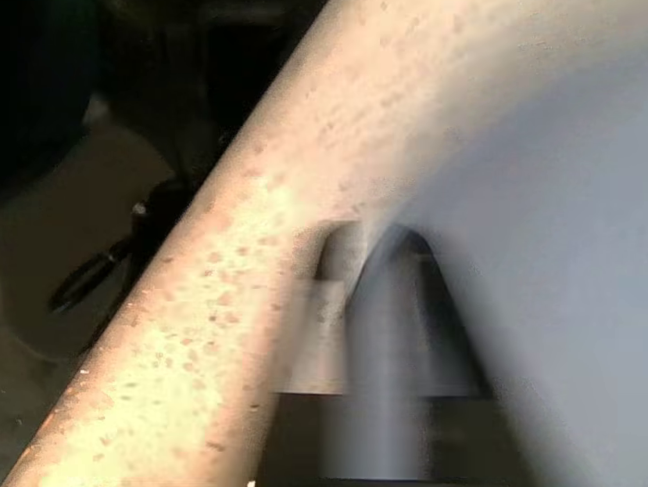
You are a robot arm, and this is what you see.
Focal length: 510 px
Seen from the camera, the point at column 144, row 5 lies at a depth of 4.2in.
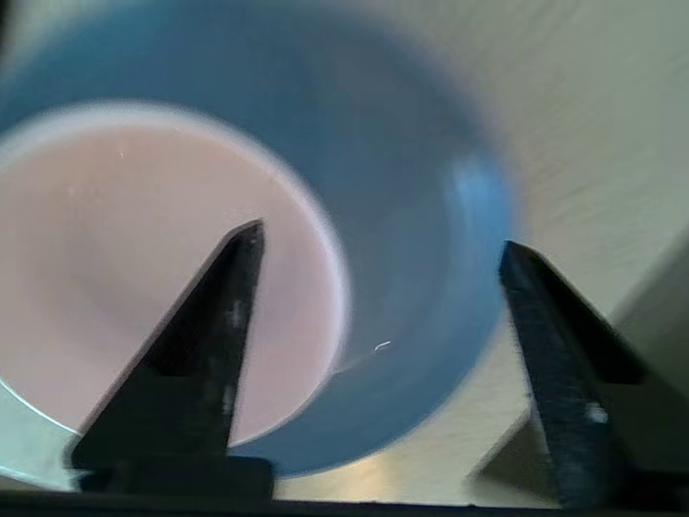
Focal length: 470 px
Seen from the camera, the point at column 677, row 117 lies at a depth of 8.1in.
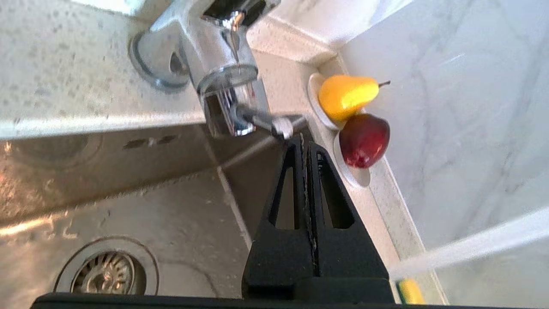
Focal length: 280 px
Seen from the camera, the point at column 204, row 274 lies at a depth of 17.6in.
